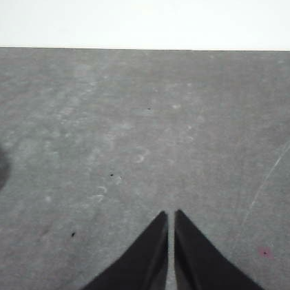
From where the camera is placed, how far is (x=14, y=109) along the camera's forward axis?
0.479 meters

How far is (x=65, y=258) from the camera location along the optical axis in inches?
9.84

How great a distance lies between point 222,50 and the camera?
26.86 inches

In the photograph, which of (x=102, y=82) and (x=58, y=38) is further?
(x=58, y=38)

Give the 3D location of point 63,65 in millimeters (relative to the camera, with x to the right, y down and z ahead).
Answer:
(-160, -157, 633)

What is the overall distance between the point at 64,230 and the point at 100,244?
1.47 inches

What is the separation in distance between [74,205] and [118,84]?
29.5 centimetres

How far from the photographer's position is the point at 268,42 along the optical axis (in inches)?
25.96

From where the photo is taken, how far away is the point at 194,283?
77 mm

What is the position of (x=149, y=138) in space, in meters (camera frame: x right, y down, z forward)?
(0.005, -0.009, 0.395)

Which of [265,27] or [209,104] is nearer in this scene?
[209,104]

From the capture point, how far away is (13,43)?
74.0cm

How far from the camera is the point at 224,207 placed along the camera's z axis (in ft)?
0.939

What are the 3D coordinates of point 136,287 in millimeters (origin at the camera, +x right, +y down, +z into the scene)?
(-2, 33, 72)

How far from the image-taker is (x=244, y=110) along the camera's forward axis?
17.53 inches

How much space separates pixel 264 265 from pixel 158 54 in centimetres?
53.4

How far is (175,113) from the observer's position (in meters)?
0.448

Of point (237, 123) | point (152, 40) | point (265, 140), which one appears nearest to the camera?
point (265, 140)

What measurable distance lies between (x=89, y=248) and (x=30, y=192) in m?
0.099

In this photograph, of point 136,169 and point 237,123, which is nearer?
point 136,169

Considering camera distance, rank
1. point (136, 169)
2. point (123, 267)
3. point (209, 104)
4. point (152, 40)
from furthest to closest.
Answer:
point (152, 40)
point (209, 104)
point (136, 169)
point (123, 267)

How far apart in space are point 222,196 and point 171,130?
0.441 feet

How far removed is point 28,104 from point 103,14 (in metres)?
0.300
